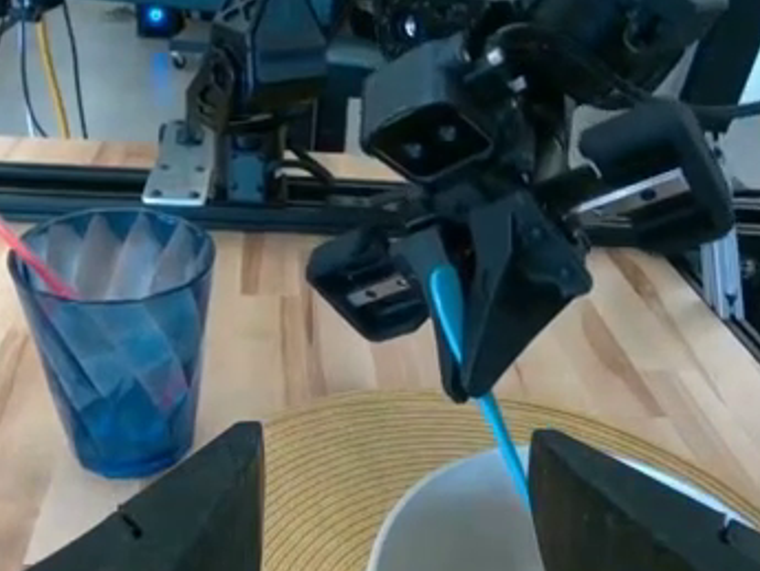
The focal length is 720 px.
The arm's lateral step to align the jaws with the teal-handled utensil at (503, 439) is 6 centimetres to the right.
From the look of it, the teal-handled utensil at (503, 439) is 30 centimetres from the camera.
